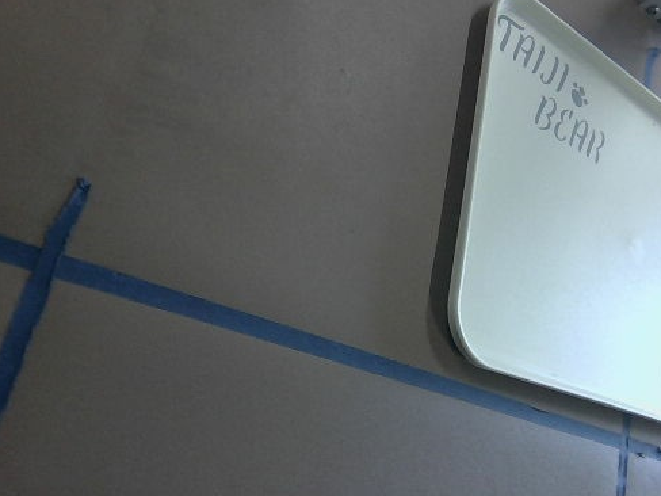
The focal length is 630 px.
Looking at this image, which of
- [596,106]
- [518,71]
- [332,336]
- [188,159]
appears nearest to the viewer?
[188,159]

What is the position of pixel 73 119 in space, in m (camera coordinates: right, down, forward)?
(-0.106, -0.053, 0.268)

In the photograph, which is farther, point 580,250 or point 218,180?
point 580,250

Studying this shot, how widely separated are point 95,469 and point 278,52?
213mm

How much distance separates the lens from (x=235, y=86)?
1.022 feet

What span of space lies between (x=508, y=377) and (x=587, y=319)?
9.1 cm

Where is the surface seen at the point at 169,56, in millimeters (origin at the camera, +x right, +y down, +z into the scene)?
(-74, -88, 295)

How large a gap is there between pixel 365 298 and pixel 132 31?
0.560 ft

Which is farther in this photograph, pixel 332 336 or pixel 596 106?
pixel 596 106

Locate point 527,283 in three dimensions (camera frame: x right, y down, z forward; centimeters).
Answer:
(12.9, 2.4, 40.6)

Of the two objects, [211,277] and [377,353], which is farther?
[377,353]

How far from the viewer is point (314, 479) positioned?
30.4 cm

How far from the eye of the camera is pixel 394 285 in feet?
1.140

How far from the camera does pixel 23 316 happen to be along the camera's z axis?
0.812 feet

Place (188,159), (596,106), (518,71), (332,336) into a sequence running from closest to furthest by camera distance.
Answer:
(188,159) < (332,336) < (518,71) < (596,106)

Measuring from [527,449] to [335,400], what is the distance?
0.483 feet

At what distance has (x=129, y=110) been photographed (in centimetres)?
28.2

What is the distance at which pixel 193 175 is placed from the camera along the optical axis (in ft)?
0.961

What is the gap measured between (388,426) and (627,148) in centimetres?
32.1

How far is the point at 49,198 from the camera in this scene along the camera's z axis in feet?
0.848

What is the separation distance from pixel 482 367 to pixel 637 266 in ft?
0.666

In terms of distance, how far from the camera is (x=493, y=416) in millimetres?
374

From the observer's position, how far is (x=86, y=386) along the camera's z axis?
0.839 ft
